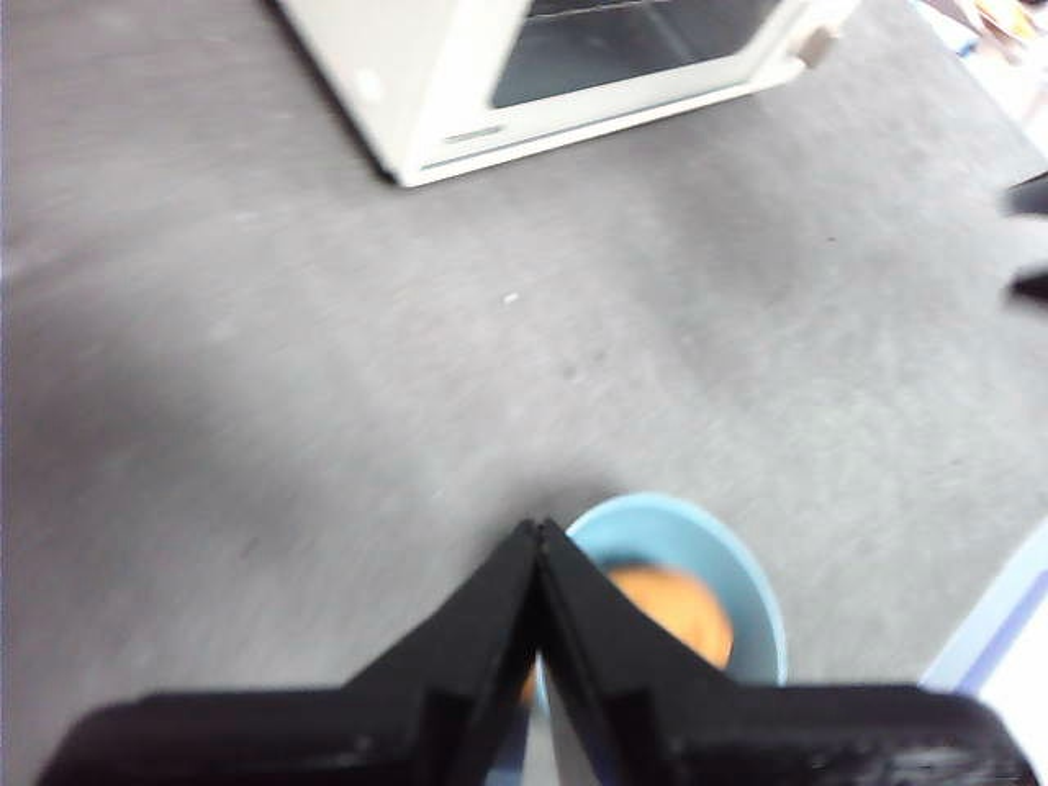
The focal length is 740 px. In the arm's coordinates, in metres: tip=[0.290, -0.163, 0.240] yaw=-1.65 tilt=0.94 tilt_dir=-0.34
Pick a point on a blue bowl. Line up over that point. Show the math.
Blue bowl: at (634, 528)
Where the gripper would land: (356, 733)
Gap right in the picture ~ 0.114 m
Gap up in the picture ~ 0.088 m
Picture right, in the arm's axes = (cos(yaw), sin(yaw)) = (cos(-1.65), sin(-1.65)) = (-0.079, -0.997)
Picture up, in the arm's axes = (-sin(yaw), cos(yaw)) = (0.997, -0.079)
Move = gap right * picture right + gap up * picture up = 0.114 * (-0.079, -0.997) + 0.088 * (0.997, -0.079) = (0.079, -0.121) m
Target = tip + move = (0.290, -0.163) + (0.079, -0.121) = (0.369, -0.284) m
Length of the move = sqrt(0.079**2 + (-0.121)**2) = 0.145 m
Lined up to begin with (within 0.02 m)? 0.145 >= 0.02, so no
